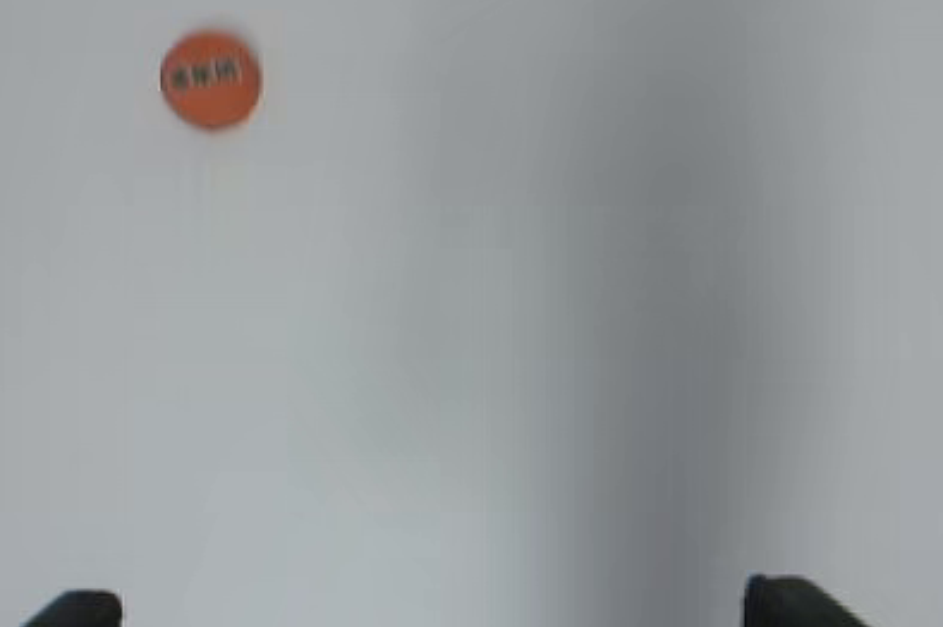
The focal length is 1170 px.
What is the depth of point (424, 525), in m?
0.393
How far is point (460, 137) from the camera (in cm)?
38.9
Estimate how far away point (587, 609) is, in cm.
39.2
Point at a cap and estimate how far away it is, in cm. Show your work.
Location: (214, 80)
Endpoints: (161, 80), (262, 80)
Size in pixels = 262 - 161 = 101 px
True size: about 3.2 cm
Distance from the camera = focal length * true size / size in pixels = 1170 * 3.2 / 101 = 37.1 cm
